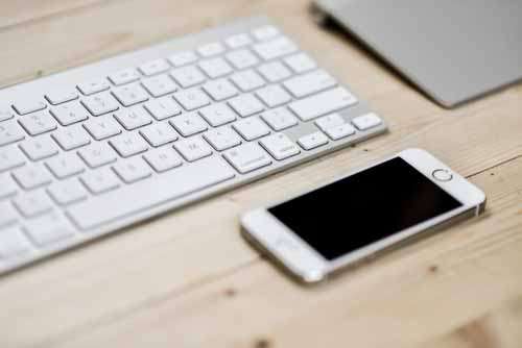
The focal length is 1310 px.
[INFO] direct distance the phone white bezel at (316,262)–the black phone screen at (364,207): 1.8 in.
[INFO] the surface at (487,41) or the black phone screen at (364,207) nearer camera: The black phone screen at (364,207).
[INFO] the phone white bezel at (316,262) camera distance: 25.1 in.
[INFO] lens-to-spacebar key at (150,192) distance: 26.4 in.
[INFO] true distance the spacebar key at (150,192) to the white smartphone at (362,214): 4.3 in.
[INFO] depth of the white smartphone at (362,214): 26.0 in.
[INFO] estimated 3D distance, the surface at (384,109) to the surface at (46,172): 8.0 in.
